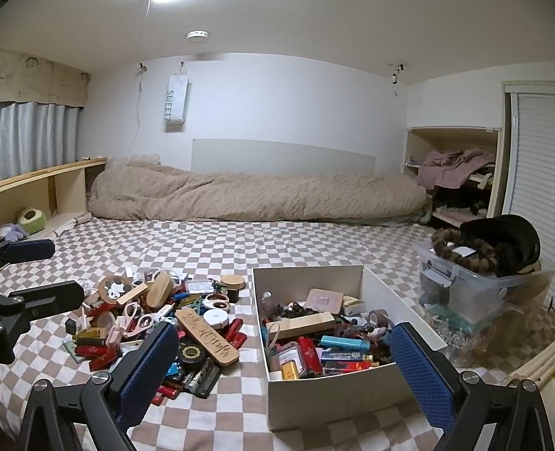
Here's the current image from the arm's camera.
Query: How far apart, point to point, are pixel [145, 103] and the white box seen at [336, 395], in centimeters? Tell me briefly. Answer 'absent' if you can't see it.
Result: Around 168 centimetres.
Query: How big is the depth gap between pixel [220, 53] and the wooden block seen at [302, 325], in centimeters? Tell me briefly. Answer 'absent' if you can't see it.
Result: Just about 83 centimetres.
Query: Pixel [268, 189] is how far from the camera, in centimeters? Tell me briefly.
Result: I'd estimate 124 centimetres.
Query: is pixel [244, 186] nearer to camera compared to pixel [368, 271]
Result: No
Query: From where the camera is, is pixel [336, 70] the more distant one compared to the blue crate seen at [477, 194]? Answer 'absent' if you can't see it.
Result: absent
